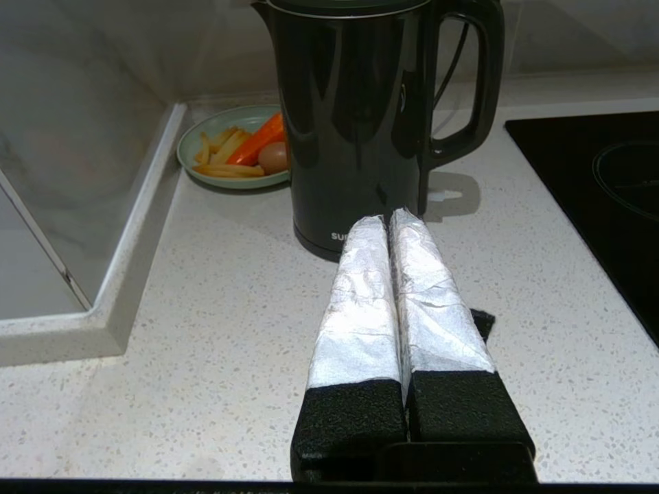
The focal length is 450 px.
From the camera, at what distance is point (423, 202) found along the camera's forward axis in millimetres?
458

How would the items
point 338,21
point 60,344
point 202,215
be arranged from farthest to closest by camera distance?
point 202,215 → point 60,344 → point 338,21

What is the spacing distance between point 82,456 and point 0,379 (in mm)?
120

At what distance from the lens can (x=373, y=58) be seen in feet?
1.072

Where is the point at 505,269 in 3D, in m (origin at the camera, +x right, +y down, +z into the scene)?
(0.178, 0.023, 0.442)

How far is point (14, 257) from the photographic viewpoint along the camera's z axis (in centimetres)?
33.4

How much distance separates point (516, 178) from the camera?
1.810 ft

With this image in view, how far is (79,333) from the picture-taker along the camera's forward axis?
37.4 cm

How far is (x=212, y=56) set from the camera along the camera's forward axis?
0.643 meters

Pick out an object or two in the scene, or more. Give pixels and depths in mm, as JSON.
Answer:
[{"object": "tall black cylindrical electric kettle", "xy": [357, 123], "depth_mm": 361}, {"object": "white speckled stone worktop", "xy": [236, 329], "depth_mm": 409}]

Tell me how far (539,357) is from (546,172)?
0.280 meters

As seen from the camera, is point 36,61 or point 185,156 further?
point 185,156

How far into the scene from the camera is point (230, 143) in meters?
0.611

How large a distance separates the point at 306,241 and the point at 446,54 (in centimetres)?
38.7

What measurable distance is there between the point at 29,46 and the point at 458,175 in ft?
1.476

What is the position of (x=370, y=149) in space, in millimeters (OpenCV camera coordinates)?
(35, -81, 376)

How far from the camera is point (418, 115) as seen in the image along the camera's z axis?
379 mm
